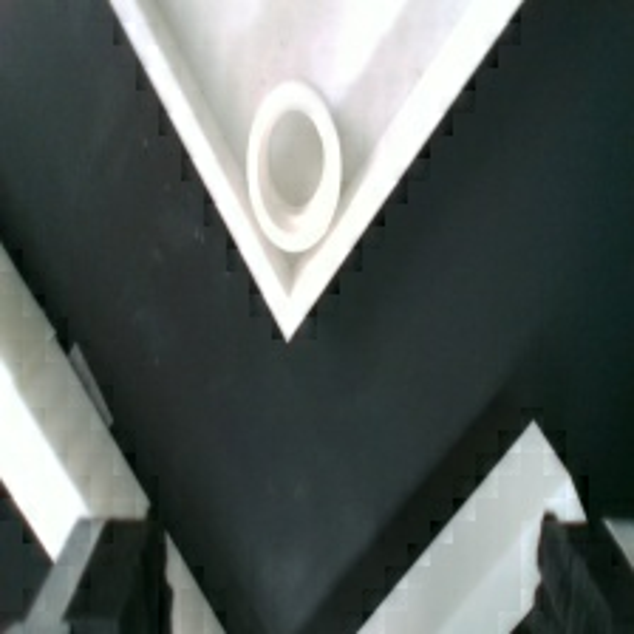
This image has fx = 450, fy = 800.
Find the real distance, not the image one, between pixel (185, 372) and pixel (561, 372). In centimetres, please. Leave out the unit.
16.4
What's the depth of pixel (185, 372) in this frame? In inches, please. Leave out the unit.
7.5
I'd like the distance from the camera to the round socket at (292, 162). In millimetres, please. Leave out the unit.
175
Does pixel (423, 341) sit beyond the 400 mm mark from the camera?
no
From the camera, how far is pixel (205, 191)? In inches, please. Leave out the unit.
7.0
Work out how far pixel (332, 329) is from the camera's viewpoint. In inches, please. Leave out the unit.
7.5
